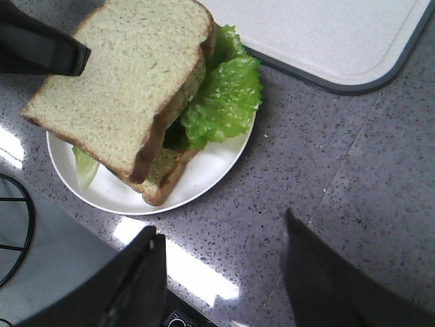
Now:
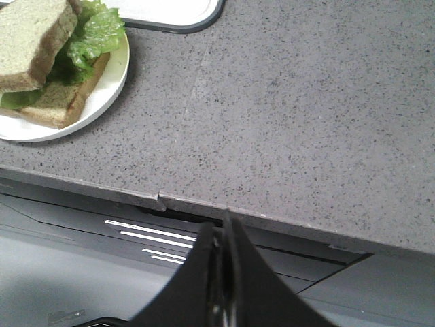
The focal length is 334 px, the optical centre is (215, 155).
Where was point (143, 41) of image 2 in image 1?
[275, 92]
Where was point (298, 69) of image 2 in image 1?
out of view
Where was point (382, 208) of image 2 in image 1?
out of view
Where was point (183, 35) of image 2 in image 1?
[334, 95]
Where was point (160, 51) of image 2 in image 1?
[294, 114]
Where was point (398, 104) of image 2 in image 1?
out of view
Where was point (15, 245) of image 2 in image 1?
hidden
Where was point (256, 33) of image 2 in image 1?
out of view
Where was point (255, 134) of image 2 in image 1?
hidden
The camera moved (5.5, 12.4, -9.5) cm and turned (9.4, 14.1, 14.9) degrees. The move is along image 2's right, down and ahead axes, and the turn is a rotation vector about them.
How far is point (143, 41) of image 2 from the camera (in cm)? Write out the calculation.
In image 1: (275, 92)
Lens distortion: small
With the camera's turn undone = (275, 92) rotated by (-9.4, -14.1, -14.9) degrees = (182, 145)
Parallax in y = 145 - 41 = 104 px
Pixels from centre = 145 - 155 = -10 px
Depth = (focal length * move down - pixels from centre * move ahead) / parallax = (334 * 12.4 - (-10) * (-9.5)) / 104 = (4141.6 - 95) / 104 = 4046.6 / 104 = 38.9 cm
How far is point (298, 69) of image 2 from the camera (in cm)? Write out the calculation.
In image 1: out of view, so can't triangulate
Depth ~ 35.9 cm
